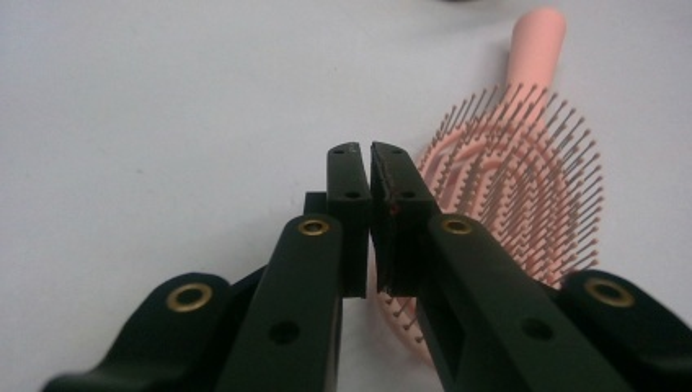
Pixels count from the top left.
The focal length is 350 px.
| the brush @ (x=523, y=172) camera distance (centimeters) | 16.2 |
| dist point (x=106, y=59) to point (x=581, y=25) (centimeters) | 32.3 |
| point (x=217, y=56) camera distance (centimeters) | 19.1 |
